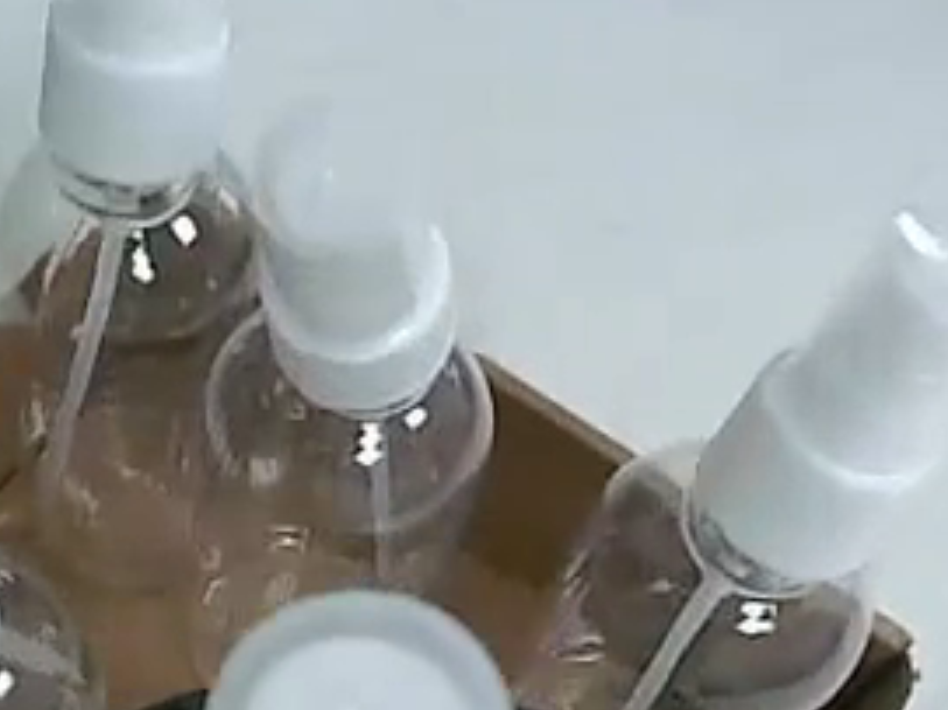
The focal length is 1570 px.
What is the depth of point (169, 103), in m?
0.19
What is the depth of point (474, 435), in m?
0.22
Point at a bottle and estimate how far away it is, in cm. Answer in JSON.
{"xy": [344, 400], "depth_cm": 18.9}
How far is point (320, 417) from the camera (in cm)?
19.7
